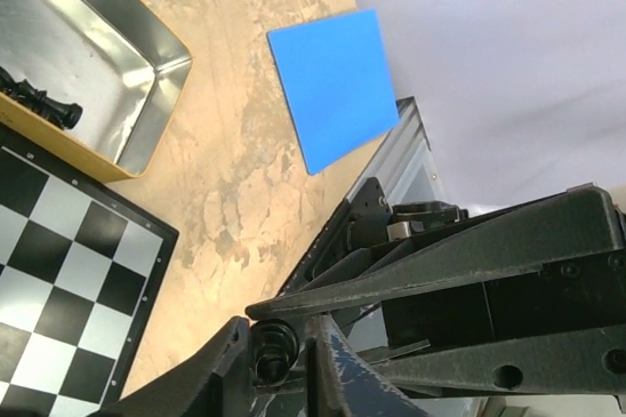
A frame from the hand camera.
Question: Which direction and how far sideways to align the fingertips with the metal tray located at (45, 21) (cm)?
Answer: Roughly 17.0 centimeters to the left for the metal tray located at (45, 21).

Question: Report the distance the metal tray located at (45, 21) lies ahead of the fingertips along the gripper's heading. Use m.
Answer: The metal tray located at (45, 21) is 0.249 meters ahead.

